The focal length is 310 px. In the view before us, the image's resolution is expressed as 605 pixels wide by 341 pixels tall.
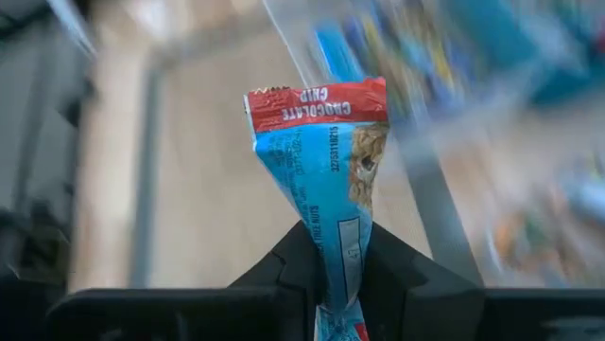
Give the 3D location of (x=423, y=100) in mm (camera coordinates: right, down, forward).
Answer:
(95, -56, 243)

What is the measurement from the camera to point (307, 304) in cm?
6.5

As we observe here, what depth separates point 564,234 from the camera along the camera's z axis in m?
0.199

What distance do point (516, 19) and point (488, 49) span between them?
28 mm

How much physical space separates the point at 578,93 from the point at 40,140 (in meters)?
0.586

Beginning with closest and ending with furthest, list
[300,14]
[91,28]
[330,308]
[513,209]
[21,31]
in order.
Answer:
[330,308]
[513,209]
[300,14]
[91,28]
[21,31]

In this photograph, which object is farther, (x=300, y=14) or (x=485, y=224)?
(x=300, y=14)

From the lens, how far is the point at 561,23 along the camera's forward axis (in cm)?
22.9

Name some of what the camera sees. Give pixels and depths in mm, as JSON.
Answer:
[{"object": "wrapper", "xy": [337, 248], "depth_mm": 78}, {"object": "blue granola bar", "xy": [326, 160], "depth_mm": 70}]

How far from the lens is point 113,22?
0.461m

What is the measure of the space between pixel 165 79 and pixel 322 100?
362 millimetres

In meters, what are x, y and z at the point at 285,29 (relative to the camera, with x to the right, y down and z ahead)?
(-0.021, -0.159, 0.344)

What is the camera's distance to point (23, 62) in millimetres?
499

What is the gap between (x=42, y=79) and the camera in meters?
0.463

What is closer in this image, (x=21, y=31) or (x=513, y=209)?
(x=513, y=209)

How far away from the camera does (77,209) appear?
343mm

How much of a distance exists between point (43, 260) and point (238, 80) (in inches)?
10.22

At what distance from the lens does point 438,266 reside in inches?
2.67
